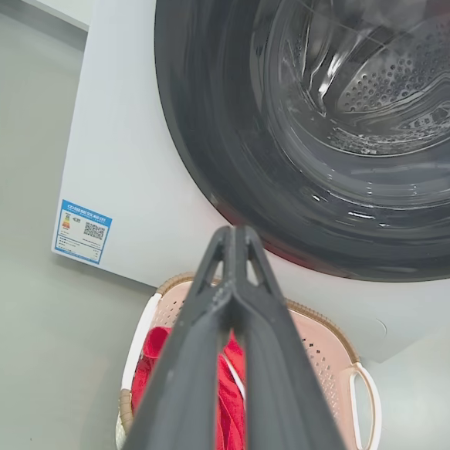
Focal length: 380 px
For a 4 cm opening, is the label near <82, 229> narrow enough?

no

Could you work out the distance between the basket near <332, 354> and the label near <82, 229>, in centimeters? Just the number.

39.7

